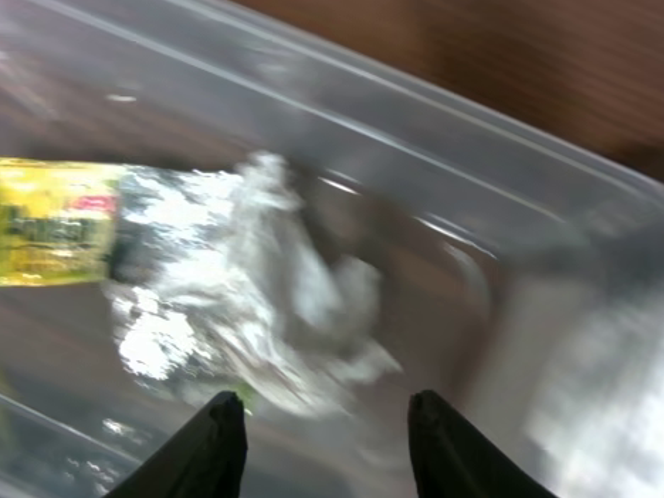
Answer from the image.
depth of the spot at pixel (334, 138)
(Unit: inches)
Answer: 6.6in
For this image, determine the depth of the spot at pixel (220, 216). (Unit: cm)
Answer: 20.3cm
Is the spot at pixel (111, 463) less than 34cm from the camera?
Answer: yes
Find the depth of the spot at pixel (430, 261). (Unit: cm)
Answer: 20.8cm
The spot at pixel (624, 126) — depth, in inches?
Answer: 8.6in
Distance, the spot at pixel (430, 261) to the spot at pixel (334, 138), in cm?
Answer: 7.5cm
